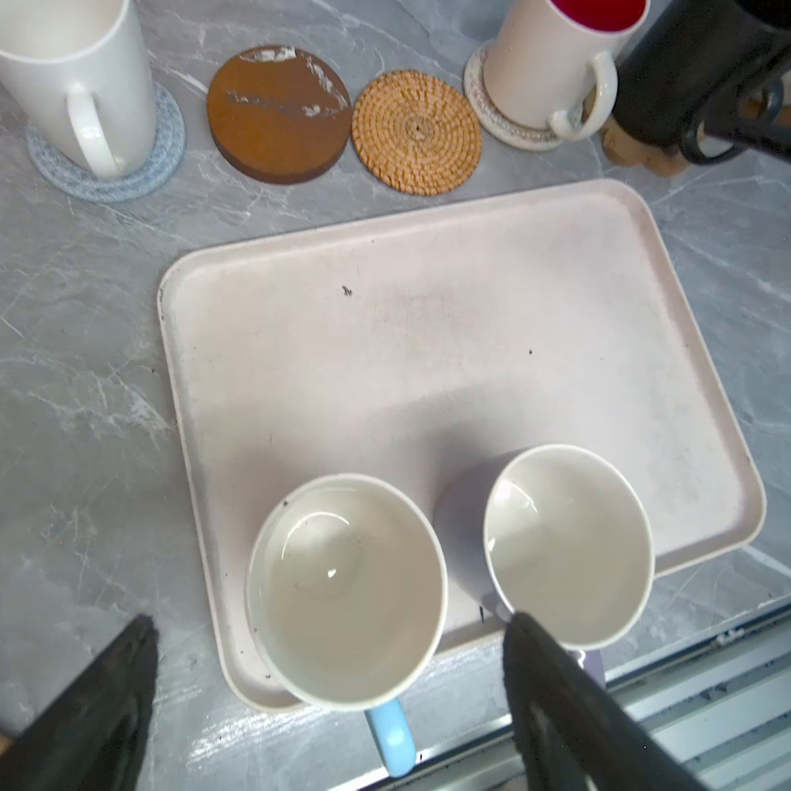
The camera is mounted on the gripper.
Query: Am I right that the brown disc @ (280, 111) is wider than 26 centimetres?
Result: no
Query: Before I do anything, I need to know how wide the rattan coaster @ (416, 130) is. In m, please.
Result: 0.106 metres
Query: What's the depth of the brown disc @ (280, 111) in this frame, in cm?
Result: 33.6 centimetres
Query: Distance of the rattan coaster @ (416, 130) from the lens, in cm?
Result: 35.7 centimetres
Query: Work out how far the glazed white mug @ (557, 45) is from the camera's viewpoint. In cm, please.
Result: 29.9 centimetres
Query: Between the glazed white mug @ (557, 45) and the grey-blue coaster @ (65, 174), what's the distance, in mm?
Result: 348 millimetres
